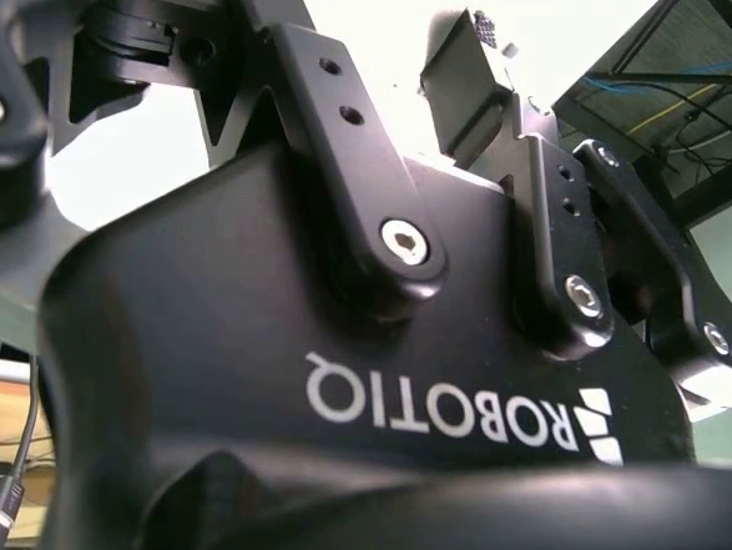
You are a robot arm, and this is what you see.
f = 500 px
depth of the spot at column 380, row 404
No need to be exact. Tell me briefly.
7 centimeters from the camera.
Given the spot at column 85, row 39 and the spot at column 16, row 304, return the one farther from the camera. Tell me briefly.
Probably the spot at column 85, row 39.
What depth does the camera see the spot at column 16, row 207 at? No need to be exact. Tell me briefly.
It's 7 centimeters away.
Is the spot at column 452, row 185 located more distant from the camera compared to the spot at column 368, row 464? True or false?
True.
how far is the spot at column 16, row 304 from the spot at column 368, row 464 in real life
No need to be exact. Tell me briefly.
Around 6 centimeters.
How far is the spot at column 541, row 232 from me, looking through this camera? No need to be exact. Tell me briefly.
The spot at column 541, row 232 sits about 10 centimeters away.
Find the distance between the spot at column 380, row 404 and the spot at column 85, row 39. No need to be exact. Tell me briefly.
Looks like 10 centimeters.
